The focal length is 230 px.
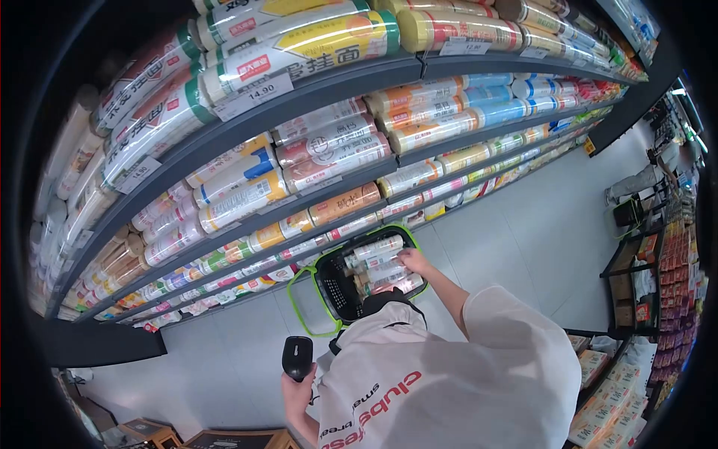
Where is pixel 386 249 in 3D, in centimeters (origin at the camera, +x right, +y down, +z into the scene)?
(10.8, 15.4, 114.8)

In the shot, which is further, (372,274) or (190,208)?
(372,274)

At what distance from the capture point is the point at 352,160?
482 mm

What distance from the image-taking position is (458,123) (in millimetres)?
516

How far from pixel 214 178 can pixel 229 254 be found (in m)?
0.37

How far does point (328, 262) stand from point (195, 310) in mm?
1103

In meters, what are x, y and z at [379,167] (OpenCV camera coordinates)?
(0.034, -0.126, 0.549)

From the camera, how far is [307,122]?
1.687 ft

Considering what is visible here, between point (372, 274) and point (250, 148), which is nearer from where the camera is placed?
point (250, 148)

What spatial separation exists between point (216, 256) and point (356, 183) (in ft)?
1.94

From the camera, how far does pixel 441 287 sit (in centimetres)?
56.0

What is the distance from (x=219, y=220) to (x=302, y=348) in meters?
0.34

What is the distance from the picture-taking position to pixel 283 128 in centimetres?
50.5

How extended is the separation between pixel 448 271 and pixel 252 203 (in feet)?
4.67

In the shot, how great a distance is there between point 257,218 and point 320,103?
355 mm

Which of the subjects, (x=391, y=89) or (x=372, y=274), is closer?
(x=391, y=89)

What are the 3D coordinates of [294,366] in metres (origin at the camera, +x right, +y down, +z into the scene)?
(-0.144, 0.300, 0.378)

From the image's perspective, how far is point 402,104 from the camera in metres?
0.50

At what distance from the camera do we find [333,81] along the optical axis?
24.1 centimetres

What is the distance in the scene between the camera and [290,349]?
0.41 metres

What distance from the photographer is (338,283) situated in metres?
1.38
